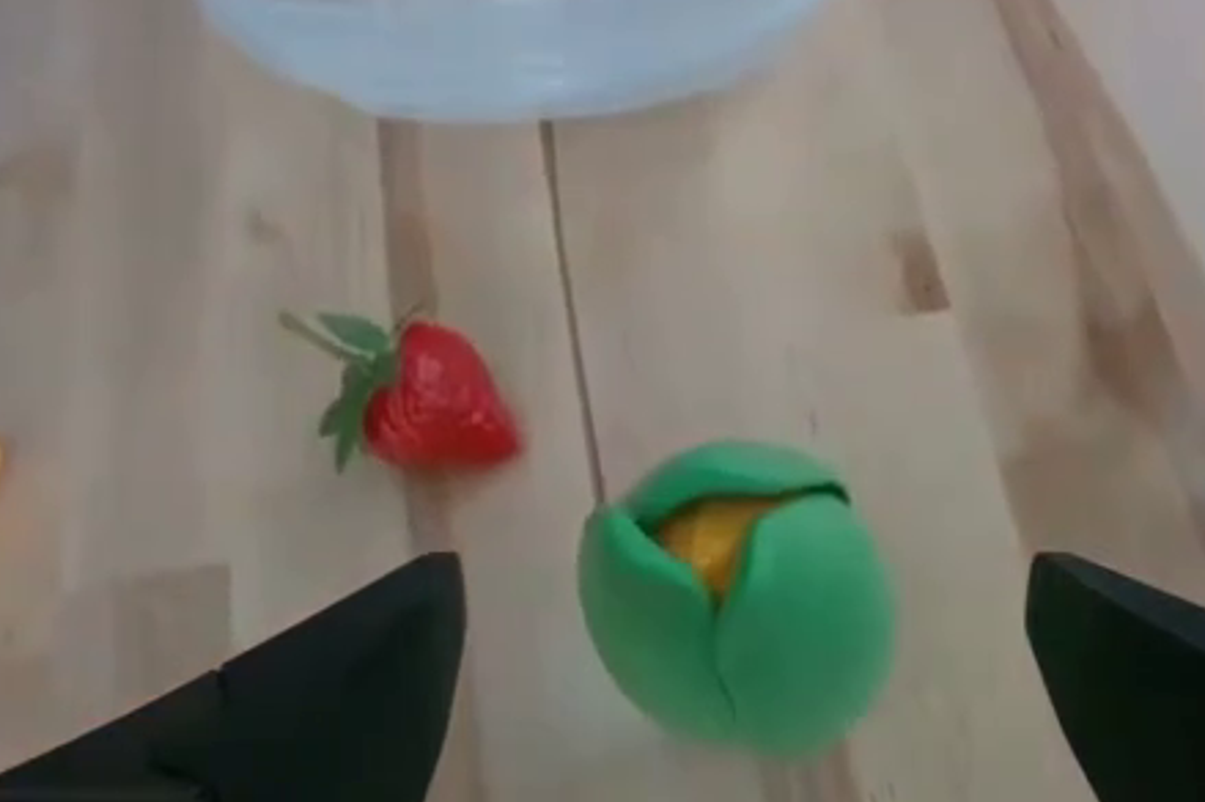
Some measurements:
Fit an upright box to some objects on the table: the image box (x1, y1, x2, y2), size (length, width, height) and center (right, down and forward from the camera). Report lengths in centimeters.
green ball: [579, 442, 895, 755]; [3.8, 3.8, 8.9]; [2.5, 3.8, 14.2] cm
red strawberry: [280, 313, 522, 470]; [5.0, 3.1, 3.3]; [-4.3, 0.0, 20.1] cm

